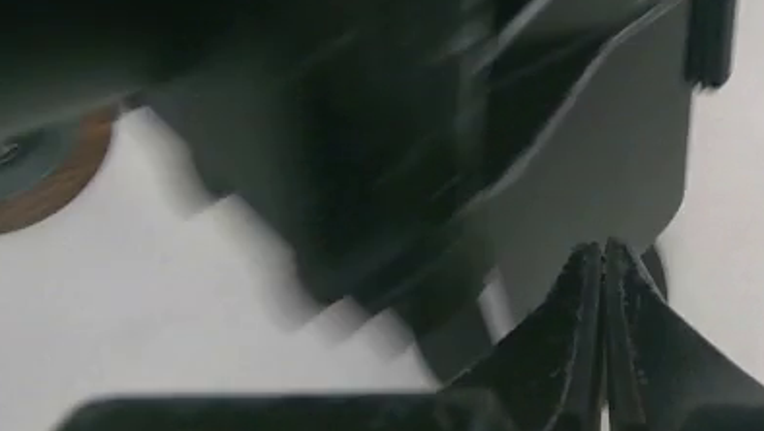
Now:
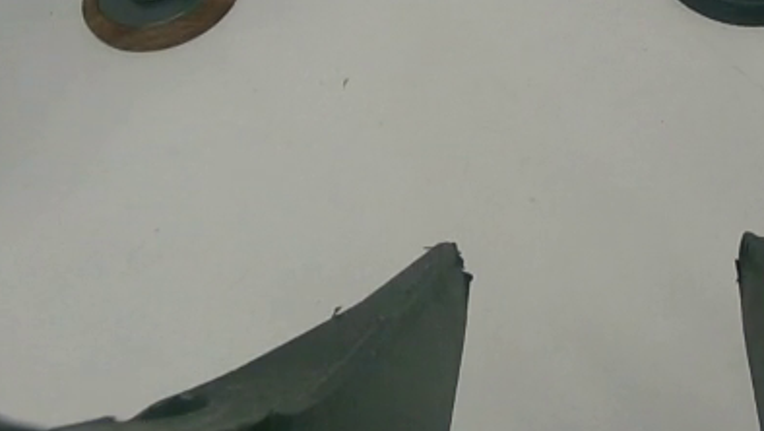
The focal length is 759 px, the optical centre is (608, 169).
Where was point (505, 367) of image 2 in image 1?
hidden
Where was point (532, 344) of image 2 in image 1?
hidden
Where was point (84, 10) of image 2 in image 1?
out of view
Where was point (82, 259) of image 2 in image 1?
out of view
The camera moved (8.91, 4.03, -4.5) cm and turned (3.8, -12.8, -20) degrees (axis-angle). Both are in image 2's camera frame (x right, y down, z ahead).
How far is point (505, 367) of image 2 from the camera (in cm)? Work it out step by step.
Same point in image 1: hidden, so can't triangulate
Depth by eye ≈ 34.4 cm
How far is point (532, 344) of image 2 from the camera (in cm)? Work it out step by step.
Same point in image 1: hidden, so can't triangulate
Depth by eye ≈ 34.9 cm
